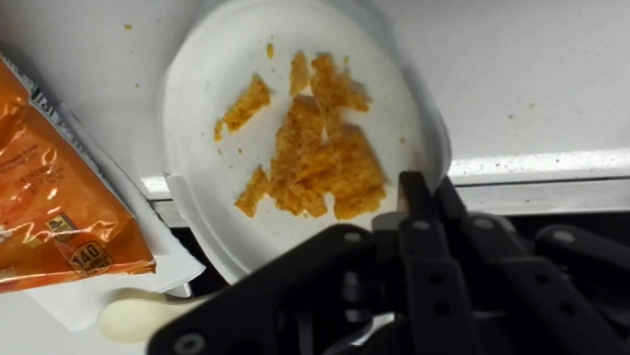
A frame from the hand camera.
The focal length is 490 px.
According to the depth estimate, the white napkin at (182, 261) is 291 millimetres from the camera.
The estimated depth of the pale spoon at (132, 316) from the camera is 316 millimetres.
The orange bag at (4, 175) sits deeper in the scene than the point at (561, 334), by 150 millimetres.
